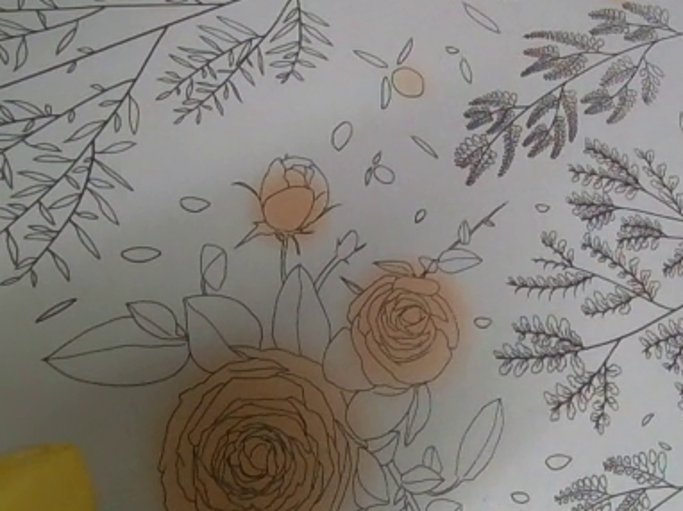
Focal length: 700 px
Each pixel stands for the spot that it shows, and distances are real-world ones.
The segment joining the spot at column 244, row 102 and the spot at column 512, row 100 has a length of 74mm.
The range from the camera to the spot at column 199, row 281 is 151mm.
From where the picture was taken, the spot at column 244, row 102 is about 166mm away.
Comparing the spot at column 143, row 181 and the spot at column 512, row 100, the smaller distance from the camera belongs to the spot at column 143, row 181.
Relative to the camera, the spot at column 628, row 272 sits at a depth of 183mm.
